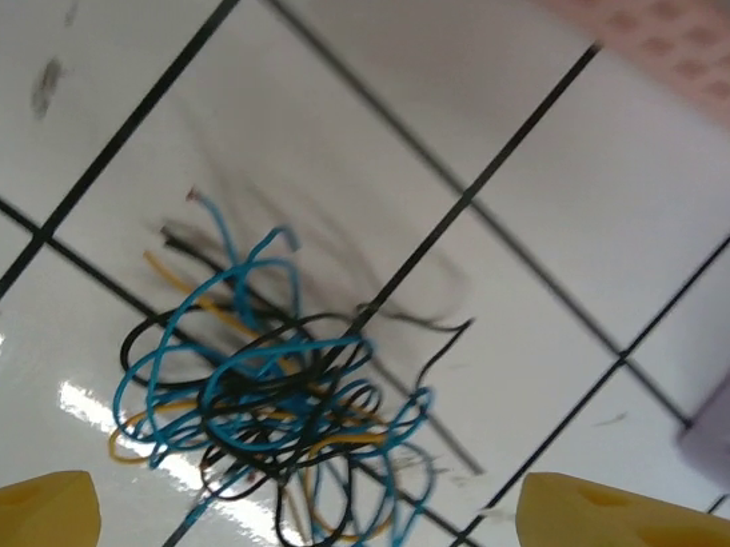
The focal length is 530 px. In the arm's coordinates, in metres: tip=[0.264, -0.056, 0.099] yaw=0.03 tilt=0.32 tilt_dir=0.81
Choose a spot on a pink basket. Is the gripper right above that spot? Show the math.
Pink basket: pixel (663, 24)
Where the gripper would land: (248, 352)
Gap right in the image ≈ 0.114 m
Gap up in the image ≈ 0.097 m
Image right, in the arm's axes = (cos(yaw), sin(yaw)) = (cos(0.03), sin(0.03)) = (1.000, 0.030)
Image up, in the arm's axes = (-sin(yaw), cos(yaw)) = (-0.030, 1.000)
Move = gap right × image right + gap up × image up = 0.114 × (1.000, 0.030) + 0.097 × (-0.030, 1.000) = (0.111, 0.100) m
Target = tip + move = (0.264, -0.056) + (0.111, 0.100) = (0.375, 0.044) m
Distance to move = √(0.111² + 0.100²) = 0.149 m
Lined up (within 0.02 m)? 0.149 ≥ 0.02, so no
